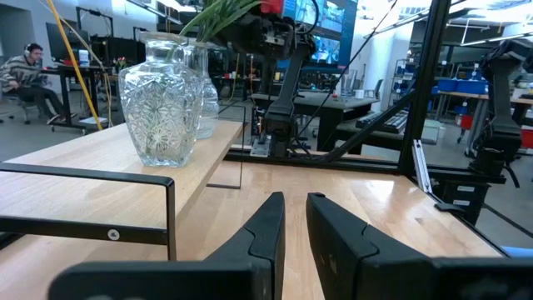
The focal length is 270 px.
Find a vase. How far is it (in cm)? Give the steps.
Pixel: (160, 84)
Edges: (160, 32), (160, 165)
Size in pixels = 165 − 32 = 133 px
True size ≈ 12.9 cm
Distance from the camera = focal length × true size / size in pixels = 270 × 12.9 / 133 = 26.2 cm
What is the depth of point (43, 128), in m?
3.656
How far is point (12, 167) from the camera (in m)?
0.188
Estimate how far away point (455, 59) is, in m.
4.373
